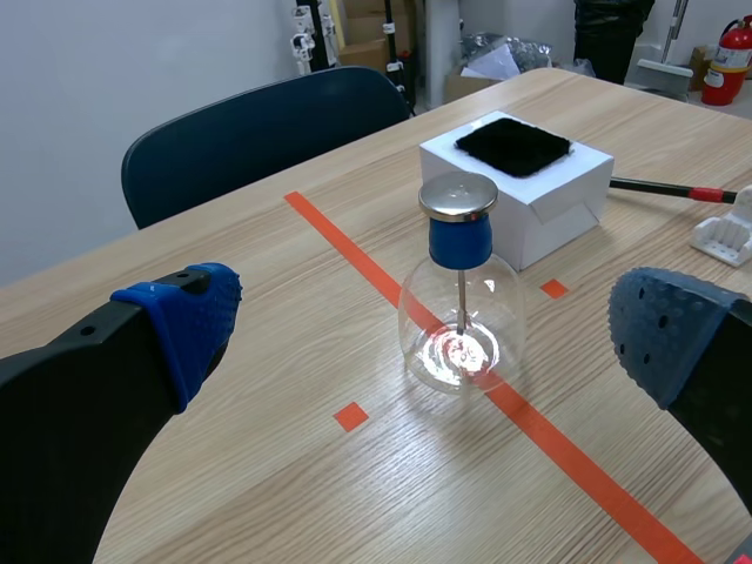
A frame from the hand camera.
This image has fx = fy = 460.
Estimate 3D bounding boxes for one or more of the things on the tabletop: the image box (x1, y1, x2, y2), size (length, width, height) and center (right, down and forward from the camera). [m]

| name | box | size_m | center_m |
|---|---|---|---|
| clear glass jar | [398, 255, 525, 394] | [0.084, 0.050, 0.101] | [0.060, 0.040, 0.326] |

